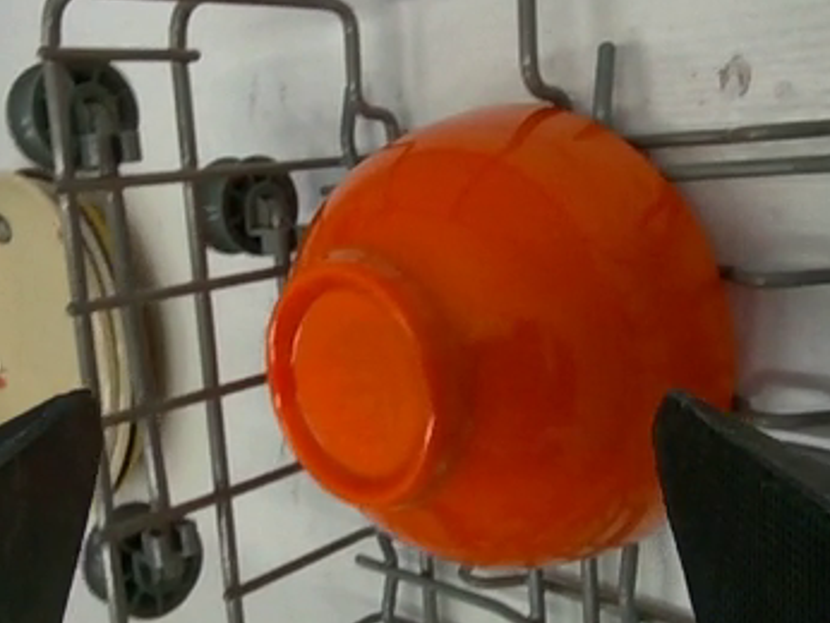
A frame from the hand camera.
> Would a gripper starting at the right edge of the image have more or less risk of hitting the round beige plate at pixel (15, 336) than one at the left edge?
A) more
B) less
B)
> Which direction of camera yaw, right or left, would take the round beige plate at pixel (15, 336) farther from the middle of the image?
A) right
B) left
A)
